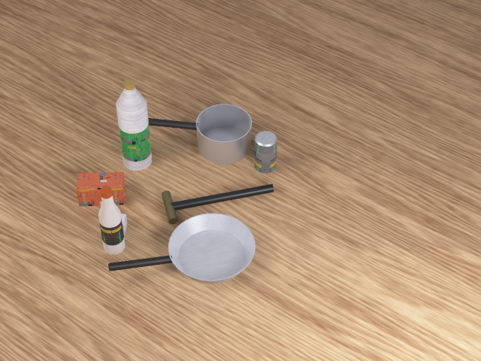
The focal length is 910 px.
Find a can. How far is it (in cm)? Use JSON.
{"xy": [265, 152], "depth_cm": 268.3}
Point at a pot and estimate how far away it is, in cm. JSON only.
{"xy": [218, 132], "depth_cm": 287.0}
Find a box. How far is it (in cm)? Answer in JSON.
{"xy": [94, 184], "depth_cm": 262.4}
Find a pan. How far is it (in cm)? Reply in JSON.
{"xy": [204, 249], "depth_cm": 254.6}
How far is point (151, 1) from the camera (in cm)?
335.6
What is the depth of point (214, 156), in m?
2.76
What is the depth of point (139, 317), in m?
2.39
